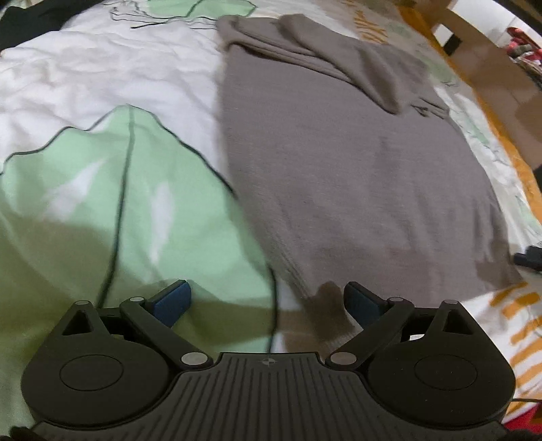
The surface at (315,189): more than 7.3 cm from the lens or not? -> yep
The surface at (166,426): more than 2 cm from the lens or not? -> yep
The surface at (91,70): more than 33 cm from the lens or not? -> nope
The surface at (106,300): more than 20 cm from the lens or not? -> nope
The surface at (204,244): more than 20 cm from the lens or not? -> nope
The surface at (299,288): more than 7 cm from the lens or not? -> yep
Could you estimate how far the surface at (164,255) is from the camera? Tell me briefly. -> That's 12.9 cm.
